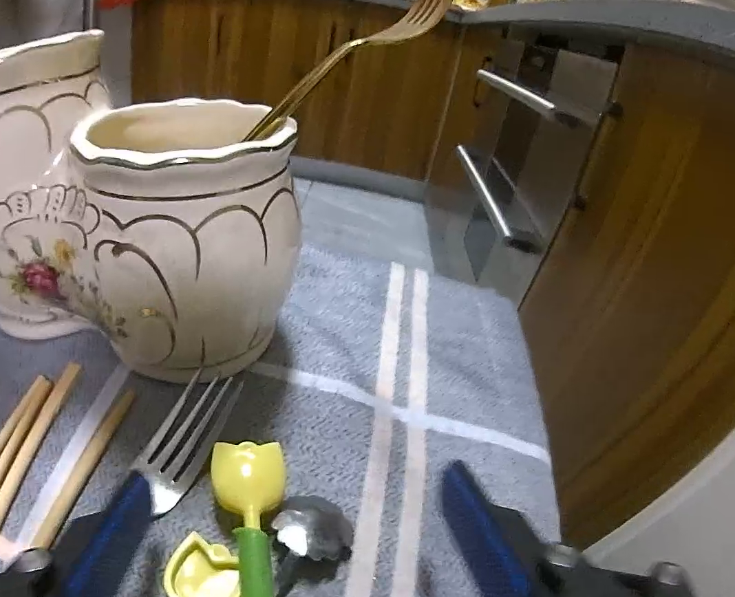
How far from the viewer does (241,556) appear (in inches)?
3.84

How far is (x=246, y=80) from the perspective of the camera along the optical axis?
1362 mm

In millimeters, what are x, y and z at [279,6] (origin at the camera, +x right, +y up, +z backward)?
(-248, 1031, -1199)

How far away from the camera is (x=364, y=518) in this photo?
13.1cm

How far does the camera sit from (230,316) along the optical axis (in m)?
0.138

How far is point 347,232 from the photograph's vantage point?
135.8 cm

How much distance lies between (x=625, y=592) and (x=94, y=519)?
114 millimetres

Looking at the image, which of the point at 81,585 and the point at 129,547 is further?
the point at 129,547

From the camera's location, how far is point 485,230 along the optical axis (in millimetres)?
847

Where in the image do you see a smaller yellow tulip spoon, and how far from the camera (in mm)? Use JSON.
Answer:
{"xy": [201, 583], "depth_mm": 96}

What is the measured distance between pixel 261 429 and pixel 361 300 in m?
0.095

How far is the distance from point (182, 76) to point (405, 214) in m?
0.993

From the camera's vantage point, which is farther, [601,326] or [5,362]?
[601,326]

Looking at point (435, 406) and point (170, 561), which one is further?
point (435, 406)

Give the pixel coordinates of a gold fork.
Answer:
(367, 37)

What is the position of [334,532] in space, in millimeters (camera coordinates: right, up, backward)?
(-9, -74, -120)

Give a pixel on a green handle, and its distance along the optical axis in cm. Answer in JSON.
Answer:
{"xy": [260, 594], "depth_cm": 8.8}

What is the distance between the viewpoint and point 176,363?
0.474 ft

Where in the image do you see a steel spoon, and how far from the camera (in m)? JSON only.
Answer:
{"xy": [312, 529], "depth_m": 0.119}

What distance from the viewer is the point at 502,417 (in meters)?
0.183

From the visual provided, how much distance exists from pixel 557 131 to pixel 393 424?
57.7 centimetres

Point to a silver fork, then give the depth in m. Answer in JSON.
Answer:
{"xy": [188, 436], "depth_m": 0.139}
